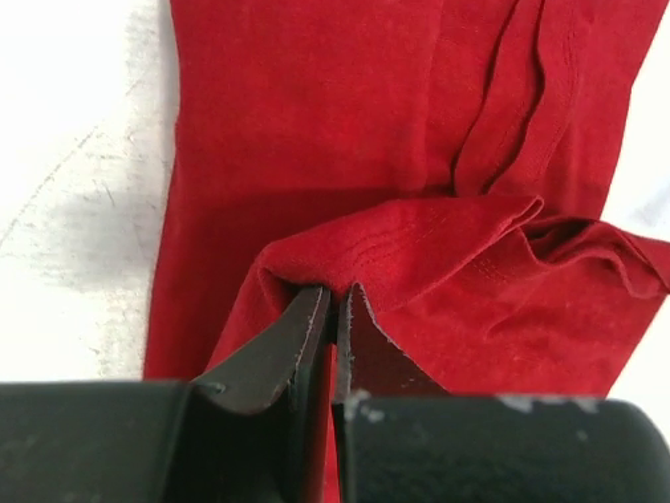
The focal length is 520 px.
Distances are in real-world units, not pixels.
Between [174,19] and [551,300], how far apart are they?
0.217 metres

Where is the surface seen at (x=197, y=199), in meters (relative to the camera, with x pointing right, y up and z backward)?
(-0.046, 0.017, -0.174)

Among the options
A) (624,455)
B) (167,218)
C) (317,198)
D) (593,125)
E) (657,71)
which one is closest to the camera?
(624,455)

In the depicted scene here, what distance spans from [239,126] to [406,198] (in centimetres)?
7.5

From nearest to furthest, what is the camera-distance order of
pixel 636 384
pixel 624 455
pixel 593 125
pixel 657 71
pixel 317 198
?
pixel 624 455 < pixel 317 198 < pixel 593 125 < pixel 657 71 < pixel 636 384

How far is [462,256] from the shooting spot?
0.650 feet

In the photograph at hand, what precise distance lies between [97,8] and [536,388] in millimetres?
271

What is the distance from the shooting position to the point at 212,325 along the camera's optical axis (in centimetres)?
19.2

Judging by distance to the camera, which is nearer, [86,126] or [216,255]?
[86,126]

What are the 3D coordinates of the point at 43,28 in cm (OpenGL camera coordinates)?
(-7.9, 6.0, -14.0)

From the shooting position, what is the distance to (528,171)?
240 mm

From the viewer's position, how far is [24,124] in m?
0.145

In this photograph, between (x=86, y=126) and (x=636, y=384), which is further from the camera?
(x=636, y=384)

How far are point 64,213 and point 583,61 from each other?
0.762 feet

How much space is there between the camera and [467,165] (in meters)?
0.225

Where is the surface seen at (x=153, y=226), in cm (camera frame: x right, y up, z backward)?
(-6.0, 0.8, -17.4)

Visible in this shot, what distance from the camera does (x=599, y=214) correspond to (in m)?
0.292

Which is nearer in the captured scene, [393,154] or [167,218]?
[167,218]

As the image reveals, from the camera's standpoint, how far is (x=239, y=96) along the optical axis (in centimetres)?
17.0

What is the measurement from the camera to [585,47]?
0.794 ft

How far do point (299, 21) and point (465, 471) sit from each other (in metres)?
0.168

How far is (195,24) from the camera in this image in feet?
0.514

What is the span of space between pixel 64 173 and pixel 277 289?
7.2 cm
